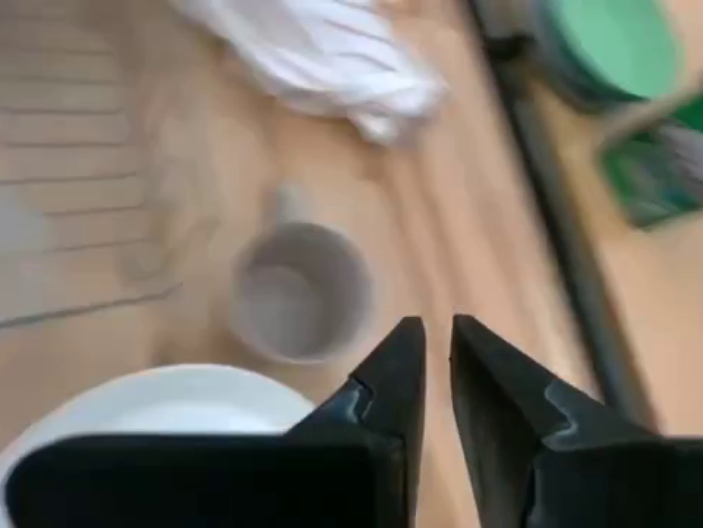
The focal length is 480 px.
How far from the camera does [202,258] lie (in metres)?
0.412

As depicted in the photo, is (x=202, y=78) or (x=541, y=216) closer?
(x=202, y=78)

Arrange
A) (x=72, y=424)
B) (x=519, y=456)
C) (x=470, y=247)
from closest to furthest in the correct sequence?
(x=519, y=456)
(x=72, y=424)
(x=470, y=247)

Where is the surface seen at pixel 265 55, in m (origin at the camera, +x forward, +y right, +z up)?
(0.436, -0.076, 0.188)

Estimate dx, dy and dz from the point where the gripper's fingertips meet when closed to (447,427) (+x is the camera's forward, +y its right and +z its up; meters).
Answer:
(0.350, 0.074, -0.141)

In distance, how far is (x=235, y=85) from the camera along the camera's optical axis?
1.540 feet

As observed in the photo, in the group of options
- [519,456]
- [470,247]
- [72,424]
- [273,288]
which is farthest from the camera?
[470,247]

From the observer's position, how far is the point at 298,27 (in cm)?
46.9

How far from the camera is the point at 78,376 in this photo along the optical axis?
355mm

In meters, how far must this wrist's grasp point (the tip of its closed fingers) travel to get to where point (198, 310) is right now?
0.325

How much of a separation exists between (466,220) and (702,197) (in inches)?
12.61

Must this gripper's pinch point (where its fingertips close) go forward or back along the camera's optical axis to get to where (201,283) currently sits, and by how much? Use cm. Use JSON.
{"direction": "forward", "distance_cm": 29.8}

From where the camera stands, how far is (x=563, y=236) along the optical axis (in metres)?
0.591

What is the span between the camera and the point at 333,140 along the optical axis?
0.497 m

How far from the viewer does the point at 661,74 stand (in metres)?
0.665

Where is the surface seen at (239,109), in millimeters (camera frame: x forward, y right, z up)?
(464, -106, 148)

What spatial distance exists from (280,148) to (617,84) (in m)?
0.478

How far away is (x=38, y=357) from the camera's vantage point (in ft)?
1.146

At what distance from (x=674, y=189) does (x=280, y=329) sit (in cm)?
54.2

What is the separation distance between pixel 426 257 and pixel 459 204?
0.084 meters

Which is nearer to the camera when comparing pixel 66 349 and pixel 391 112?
pixel 66 349

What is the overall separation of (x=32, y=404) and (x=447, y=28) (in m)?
0.598

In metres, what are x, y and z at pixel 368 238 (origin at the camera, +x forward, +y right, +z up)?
(0.481, 0.018, 0.026)

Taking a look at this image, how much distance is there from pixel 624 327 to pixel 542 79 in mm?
370

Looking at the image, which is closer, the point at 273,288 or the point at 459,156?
the point at 273,288

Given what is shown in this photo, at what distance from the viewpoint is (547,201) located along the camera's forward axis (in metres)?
0.595

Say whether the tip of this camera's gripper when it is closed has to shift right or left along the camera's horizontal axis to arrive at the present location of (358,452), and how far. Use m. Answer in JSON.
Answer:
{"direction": "left", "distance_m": 0.020}
